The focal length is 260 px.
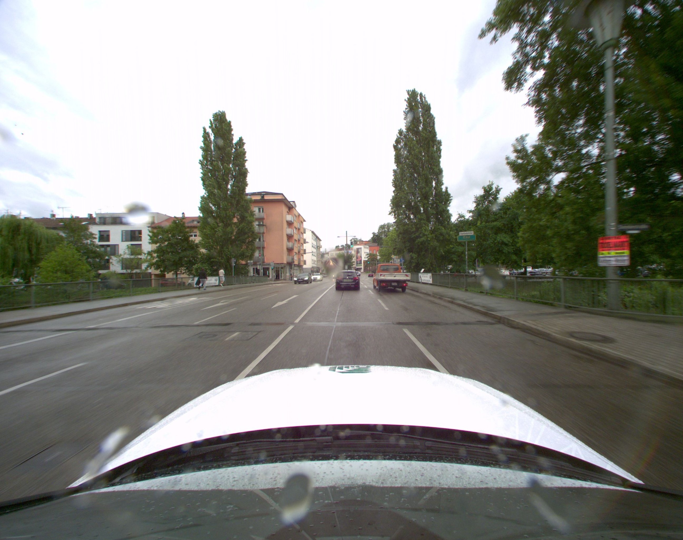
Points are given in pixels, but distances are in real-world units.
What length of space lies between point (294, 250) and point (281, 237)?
659 cm

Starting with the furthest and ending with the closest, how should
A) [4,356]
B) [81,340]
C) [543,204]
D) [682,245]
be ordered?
1. [543,204]
2. [682,245]
3. [81,340]
4. [4,356]

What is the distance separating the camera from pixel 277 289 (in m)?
19.3

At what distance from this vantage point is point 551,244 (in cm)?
1193

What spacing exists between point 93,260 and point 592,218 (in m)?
59.4

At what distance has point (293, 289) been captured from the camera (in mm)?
18401

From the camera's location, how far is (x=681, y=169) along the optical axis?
753 centimetres

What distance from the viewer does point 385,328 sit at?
648 centimetres

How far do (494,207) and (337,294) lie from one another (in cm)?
3711

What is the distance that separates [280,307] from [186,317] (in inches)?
122

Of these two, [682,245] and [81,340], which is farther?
[682,245]

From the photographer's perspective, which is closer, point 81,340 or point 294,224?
point 81,340

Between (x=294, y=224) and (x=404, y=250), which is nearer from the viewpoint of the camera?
(x=404, y=250)

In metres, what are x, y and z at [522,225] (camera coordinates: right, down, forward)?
(8.00, -1.93, 11.59)

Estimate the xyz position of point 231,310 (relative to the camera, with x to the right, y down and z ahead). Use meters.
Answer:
(-4.35, 1.56, 9.68)

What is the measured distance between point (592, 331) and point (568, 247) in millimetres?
5964

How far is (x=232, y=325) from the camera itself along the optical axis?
22.8ft

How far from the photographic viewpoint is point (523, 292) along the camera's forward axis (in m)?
10.1

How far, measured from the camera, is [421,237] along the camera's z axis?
3549 cm

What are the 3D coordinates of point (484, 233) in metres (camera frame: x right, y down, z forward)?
(22.84, -5.73, 42.26)

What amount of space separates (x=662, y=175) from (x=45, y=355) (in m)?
16.5

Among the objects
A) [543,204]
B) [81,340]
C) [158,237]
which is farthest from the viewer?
[158,237]

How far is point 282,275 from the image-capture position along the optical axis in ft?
175
